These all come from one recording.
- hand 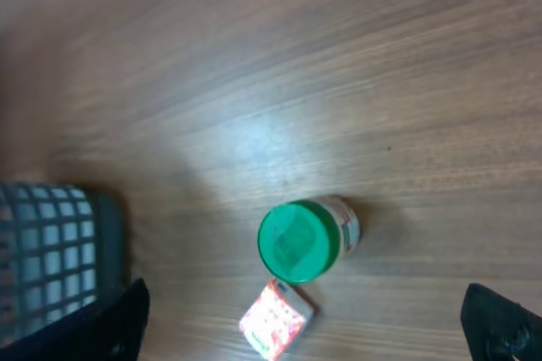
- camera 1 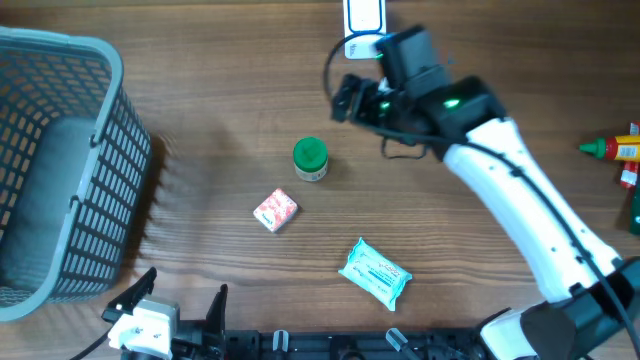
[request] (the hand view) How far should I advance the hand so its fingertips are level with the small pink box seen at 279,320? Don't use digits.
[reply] one hundred seventy-five millimetres
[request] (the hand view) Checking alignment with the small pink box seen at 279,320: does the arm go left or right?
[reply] left
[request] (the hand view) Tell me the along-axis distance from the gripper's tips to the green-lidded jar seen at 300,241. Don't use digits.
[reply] one hundred forty-five millimetres
